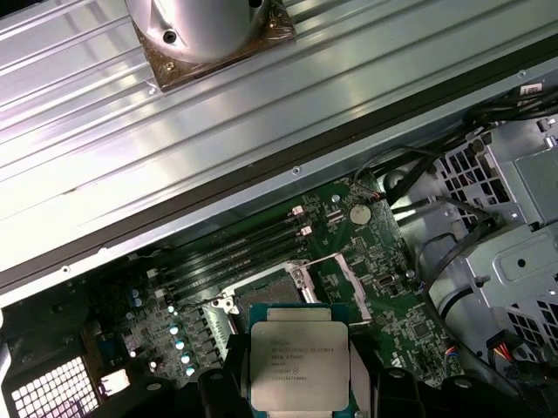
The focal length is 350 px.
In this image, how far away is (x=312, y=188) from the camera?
333 millimetres

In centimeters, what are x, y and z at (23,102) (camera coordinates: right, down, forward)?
(-28.4, -12.4, 38.0)

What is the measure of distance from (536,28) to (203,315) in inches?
18.20

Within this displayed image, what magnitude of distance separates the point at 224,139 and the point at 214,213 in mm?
199

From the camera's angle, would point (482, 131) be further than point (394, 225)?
No

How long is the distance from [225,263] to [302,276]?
0.244 ft

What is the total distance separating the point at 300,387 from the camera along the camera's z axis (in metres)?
0.143

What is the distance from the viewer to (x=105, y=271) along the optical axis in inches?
11.24

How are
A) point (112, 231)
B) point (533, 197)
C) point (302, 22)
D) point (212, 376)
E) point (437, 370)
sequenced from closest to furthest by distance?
point (212, 376)
point (112, 231)
point (533, 197)
point (437, 370)
point (302, 22)

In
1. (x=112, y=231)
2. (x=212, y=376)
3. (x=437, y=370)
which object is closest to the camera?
(x=212, y=376)

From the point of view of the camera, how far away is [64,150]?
1.227ft

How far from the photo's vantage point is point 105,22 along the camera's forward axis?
0.386m

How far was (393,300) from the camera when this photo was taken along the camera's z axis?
12.88 inches

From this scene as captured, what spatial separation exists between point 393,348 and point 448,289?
0.081 meters

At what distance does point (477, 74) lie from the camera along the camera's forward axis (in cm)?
19.2

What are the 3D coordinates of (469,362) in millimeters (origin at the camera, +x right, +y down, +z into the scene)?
(184, 144, 330)

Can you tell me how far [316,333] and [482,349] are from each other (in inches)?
10.85

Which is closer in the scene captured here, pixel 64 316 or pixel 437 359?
pixel 64 316

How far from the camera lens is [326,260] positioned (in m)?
0.332

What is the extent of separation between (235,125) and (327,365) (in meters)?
0.285

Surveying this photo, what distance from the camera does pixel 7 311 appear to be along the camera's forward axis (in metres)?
0.202

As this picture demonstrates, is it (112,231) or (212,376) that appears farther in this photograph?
(112,231)

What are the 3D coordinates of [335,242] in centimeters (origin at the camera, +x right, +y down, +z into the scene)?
(5.4, 2.8, 33.3)
